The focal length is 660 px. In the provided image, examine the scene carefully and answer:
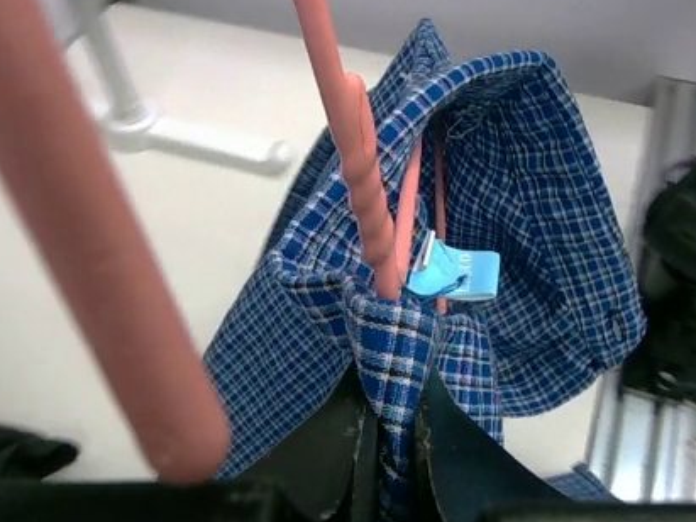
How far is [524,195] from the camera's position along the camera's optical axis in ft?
0.607

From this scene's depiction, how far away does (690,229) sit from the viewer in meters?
0.462

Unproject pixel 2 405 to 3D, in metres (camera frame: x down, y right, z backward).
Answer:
(0.121, -0.287, -0.561)

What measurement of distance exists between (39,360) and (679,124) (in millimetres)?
683

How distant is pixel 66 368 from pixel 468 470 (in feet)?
1.849

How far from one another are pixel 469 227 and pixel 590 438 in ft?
1.250

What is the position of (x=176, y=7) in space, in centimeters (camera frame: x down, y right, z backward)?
(-35.0, -23.5, -94.0)

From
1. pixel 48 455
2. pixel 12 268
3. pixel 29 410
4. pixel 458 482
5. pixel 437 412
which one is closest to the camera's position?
pixel 458 482

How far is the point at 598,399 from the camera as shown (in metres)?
0.526

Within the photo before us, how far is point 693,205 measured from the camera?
46.1 centimetres

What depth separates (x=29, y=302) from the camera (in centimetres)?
62.4

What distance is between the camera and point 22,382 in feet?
1.882

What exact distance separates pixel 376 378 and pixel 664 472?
463mm

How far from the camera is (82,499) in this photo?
0.117 feet

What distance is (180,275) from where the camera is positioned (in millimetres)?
631

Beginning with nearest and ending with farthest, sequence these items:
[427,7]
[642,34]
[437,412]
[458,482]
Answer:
1. [458,482]
2. [437,412]
3. [642,34]
4. [427,7]

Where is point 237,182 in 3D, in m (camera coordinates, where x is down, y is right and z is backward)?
(-0.081, -0.113, -0.700)

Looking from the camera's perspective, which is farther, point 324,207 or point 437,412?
point 324,207

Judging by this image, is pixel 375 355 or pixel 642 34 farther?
pixel 642 34

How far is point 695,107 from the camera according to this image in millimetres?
718

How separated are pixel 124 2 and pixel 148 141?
0.330 meters

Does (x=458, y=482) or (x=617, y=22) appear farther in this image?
(x=617, y=22)

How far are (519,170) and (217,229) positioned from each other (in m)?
0.509
